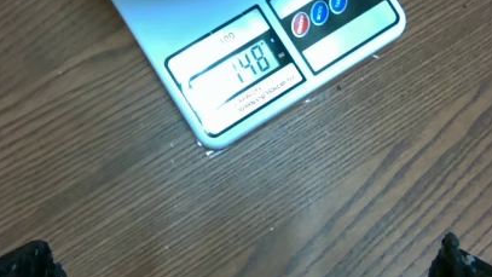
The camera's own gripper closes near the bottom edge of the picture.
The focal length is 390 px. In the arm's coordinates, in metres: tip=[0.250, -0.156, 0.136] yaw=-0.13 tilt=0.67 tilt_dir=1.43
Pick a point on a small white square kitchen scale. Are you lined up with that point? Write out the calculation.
Small white square kitchen scale: pixel (252, 29)
Spot straight below the gripper: (245, 232)
Error right in the picture ≈ 0.002 m
Error up in the picture ≈ 0.120 m
Picture right, in the arm's axes = (cos(yaw), sin(yaw)) = (cos(-0.13), sin(-0.13)) = (0.992, -0.130)
Picture up, in the arm's axes = (-sin(yaw), cos(yaw)) = (0.130, 0.992)
Move = error right × picture right + error up × picture up = 0.002 × (0.992, -0.130) + 0.120 × (0.130, 0.992) = (0.018, 0.119) m
Target = tip + move = (0.250, -0.156) + (0.018, 0.119) = (0.268, -0.037) m
Distance to move = √(0.018² + 0.119²) = 0.120 m
Lined up (within 0.02 m)? 0.120 ≥ 0.02, so no
